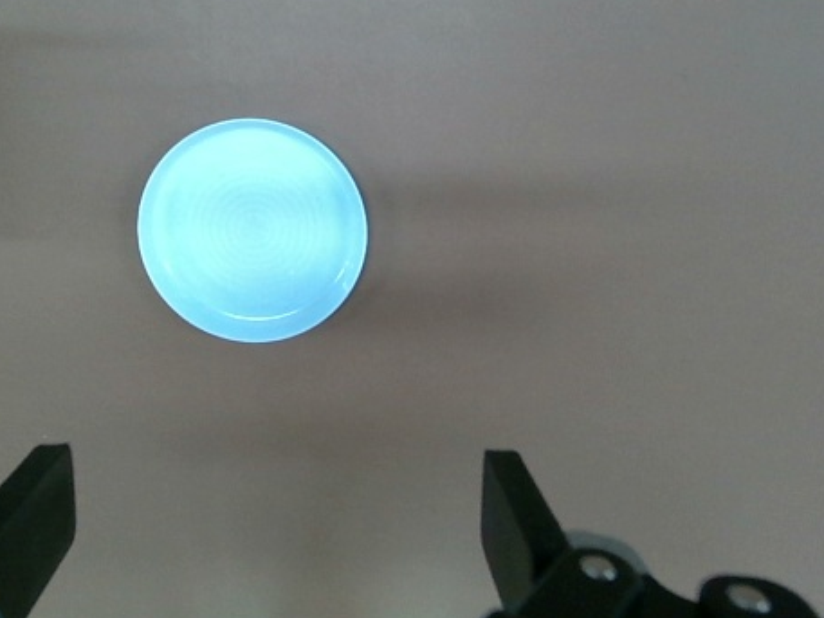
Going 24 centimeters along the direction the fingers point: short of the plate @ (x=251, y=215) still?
yes

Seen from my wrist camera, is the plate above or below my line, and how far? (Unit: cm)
1.0 centimeters up

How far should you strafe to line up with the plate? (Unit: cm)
5.0 centimeters to the left

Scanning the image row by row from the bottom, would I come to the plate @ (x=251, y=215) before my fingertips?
no

